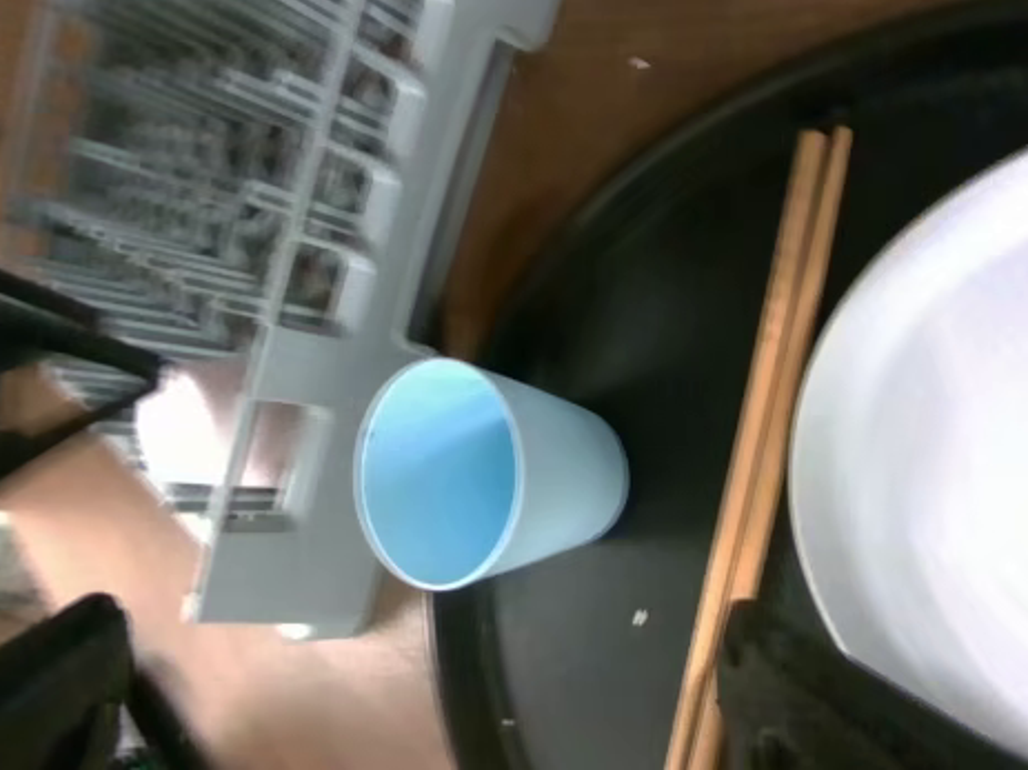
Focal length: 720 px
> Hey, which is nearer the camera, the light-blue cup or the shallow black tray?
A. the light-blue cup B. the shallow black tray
B
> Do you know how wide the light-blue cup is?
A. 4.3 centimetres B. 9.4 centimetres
B
